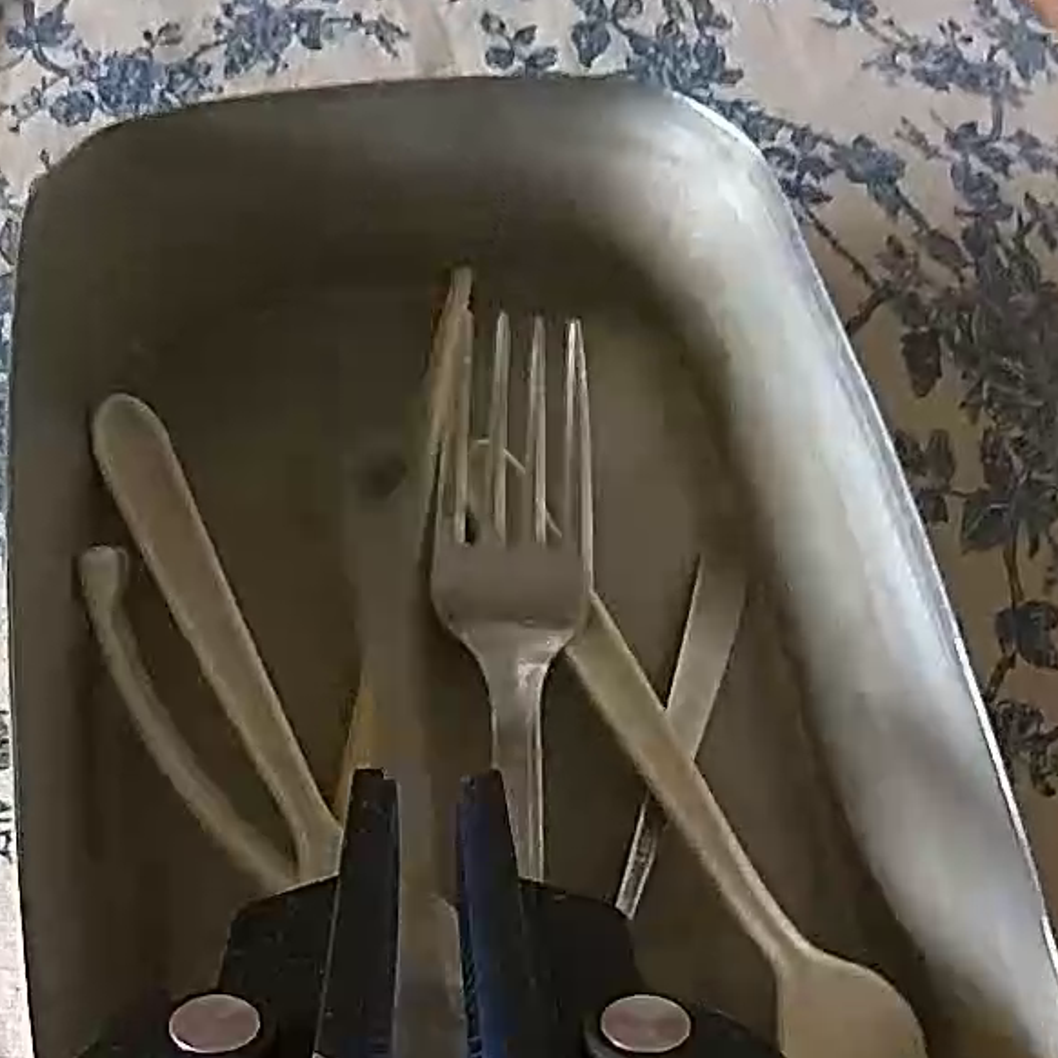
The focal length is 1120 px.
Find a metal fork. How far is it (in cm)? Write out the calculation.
Pixel: (506, 582)
Endpoints: (431, 597), (589, 597)
Span in pixels = 589 - 431 = 158 px
Actual span ≈ 2.6 cm
Depth = focal length × actual span / span in pixels = 1120 × 2.6 / 158 = 18.4 cm
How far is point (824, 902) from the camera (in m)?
0.170
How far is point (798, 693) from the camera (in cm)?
18.6
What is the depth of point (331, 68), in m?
0.257
